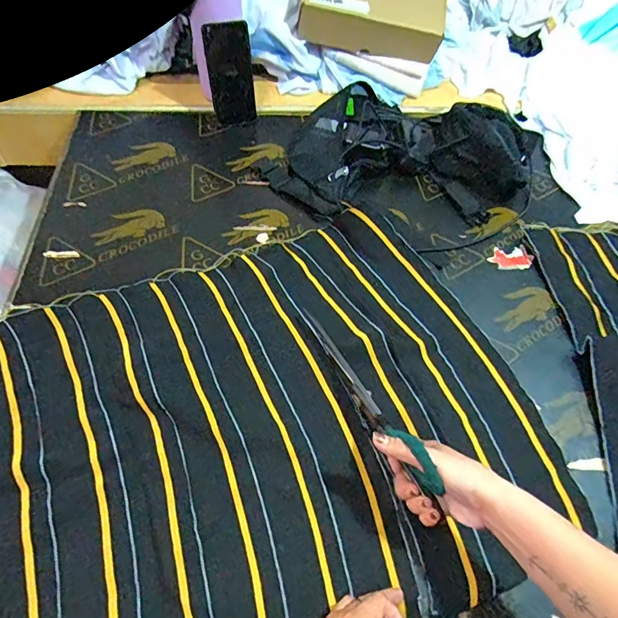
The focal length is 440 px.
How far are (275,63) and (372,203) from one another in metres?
0.379

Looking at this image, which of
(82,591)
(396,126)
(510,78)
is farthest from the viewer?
(510,78)

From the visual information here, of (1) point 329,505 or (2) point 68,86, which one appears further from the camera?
(2) point 68,86

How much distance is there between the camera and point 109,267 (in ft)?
2.089

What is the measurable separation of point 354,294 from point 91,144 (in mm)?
557

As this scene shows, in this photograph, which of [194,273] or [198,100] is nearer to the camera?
[194,273]

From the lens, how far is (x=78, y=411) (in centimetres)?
51.5

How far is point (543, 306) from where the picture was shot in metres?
0.640

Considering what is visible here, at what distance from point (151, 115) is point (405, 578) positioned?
854 millimetres

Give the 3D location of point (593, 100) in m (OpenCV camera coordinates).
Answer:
(0.527, -0.387, 0.806)

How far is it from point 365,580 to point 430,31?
2.869 ft

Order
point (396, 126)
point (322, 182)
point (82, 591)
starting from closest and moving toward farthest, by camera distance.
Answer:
1. point (82, 591)
2. point (322, 182)
3. point (396, 126)

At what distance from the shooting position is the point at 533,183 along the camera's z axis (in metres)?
0.773

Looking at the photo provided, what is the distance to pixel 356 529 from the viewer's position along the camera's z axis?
466mm

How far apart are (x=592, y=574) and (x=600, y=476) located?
217 millimetres

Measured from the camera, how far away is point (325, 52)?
0.859 meters

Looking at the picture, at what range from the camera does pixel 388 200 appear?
2.405 feet

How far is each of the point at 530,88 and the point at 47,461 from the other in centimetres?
105.5

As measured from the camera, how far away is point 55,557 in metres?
0.440

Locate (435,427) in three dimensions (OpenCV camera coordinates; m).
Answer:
(0.154, 0.144, 0.527)

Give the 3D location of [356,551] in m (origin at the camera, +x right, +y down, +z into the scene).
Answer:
(0.050, 0.254, 0.455)

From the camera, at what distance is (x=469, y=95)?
0.920 meters
